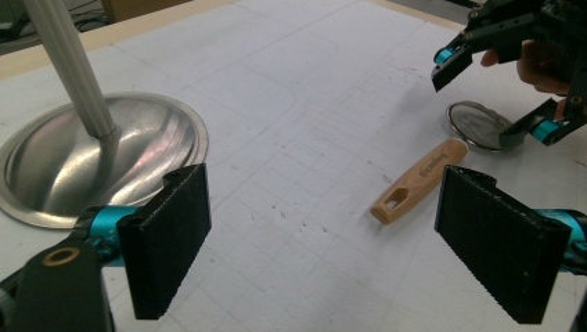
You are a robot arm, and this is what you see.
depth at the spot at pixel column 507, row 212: 70 mm.
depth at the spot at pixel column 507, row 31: 238 mm.
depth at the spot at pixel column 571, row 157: 289 mm.
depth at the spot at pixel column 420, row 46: 428 mm.
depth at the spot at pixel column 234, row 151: 248 mm.
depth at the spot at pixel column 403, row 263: 195 mm.
